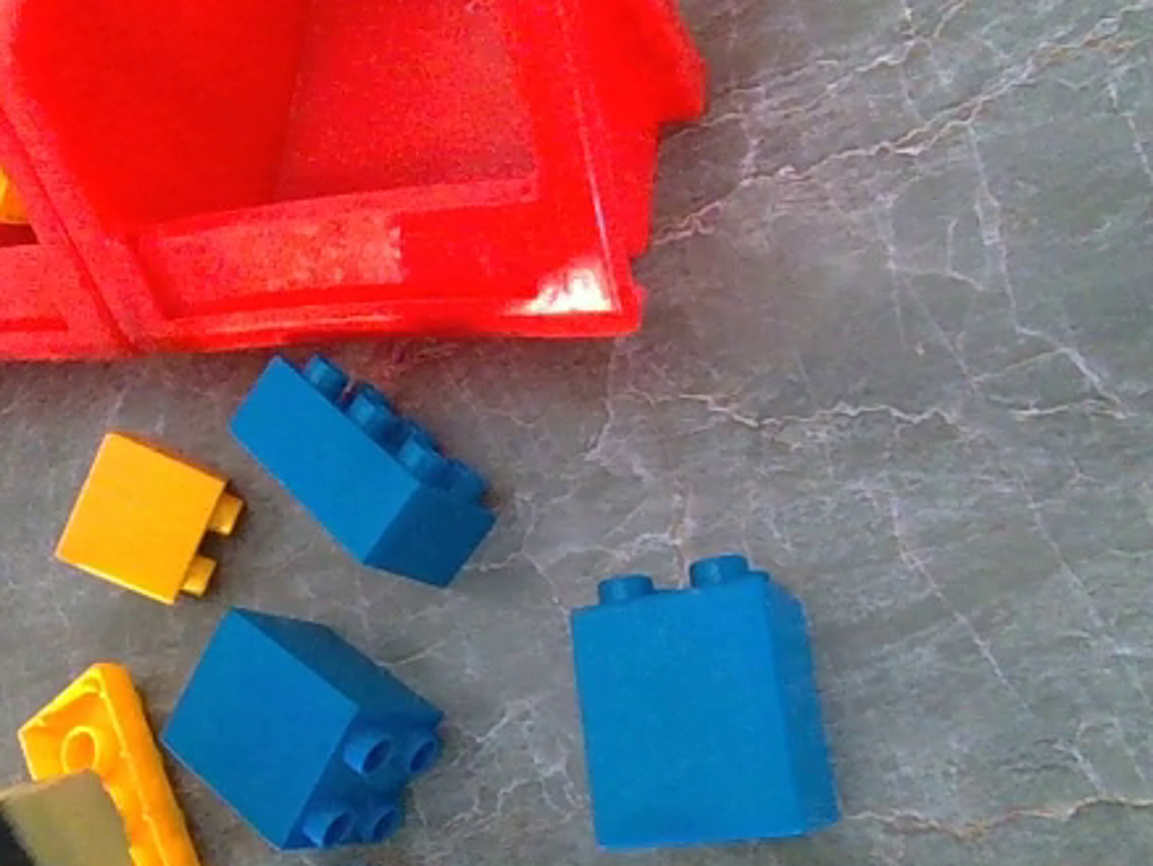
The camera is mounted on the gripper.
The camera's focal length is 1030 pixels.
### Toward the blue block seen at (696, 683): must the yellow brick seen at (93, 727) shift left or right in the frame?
right

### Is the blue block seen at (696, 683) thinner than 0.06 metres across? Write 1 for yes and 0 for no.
1

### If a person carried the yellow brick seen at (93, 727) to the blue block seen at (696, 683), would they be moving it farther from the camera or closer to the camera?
closer

